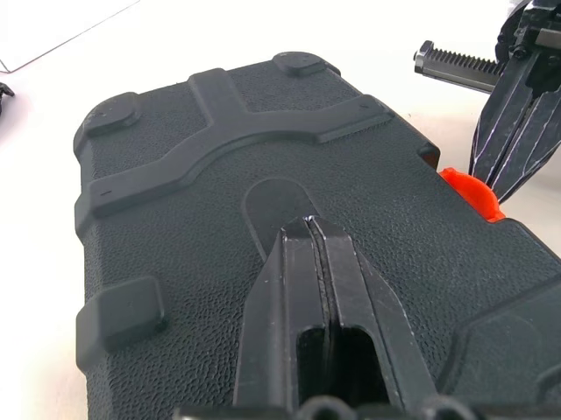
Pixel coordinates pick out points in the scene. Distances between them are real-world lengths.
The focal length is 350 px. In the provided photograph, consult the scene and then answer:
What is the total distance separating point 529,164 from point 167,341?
13.6cm

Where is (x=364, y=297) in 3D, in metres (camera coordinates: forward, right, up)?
(0.063, 0.015, -0.016)

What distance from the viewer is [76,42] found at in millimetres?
342

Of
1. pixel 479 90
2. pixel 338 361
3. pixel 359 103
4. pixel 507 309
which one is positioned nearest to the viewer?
pixel 338 361

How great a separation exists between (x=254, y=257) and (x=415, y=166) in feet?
0.218

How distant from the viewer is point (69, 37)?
0.350m

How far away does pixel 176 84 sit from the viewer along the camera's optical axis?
0.175 metres

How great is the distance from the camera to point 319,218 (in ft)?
0.294

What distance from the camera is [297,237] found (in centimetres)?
8.0

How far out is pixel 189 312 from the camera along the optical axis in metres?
0.093

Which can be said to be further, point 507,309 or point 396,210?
point 396,210

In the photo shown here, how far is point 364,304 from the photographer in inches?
2.44

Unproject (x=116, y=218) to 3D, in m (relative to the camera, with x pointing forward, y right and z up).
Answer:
(0.115, -0.055, -0.002)

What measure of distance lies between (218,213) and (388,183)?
0.059m

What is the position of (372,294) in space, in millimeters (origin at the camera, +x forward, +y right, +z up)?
(65, 17, -15)

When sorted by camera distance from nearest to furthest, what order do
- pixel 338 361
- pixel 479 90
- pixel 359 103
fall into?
1. pixel 338 361
2. pixel 359 103
3. pixel 479 90

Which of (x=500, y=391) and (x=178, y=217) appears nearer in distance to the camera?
(x=500, y=391)

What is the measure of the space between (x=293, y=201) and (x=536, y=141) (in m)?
0.090

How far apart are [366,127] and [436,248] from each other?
59mm

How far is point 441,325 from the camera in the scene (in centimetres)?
8.6

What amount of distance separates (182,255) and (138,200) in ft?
0.097

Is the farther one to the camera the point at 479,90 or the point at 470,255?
the point at 479,90

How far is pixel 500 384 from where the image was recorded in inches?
2.96
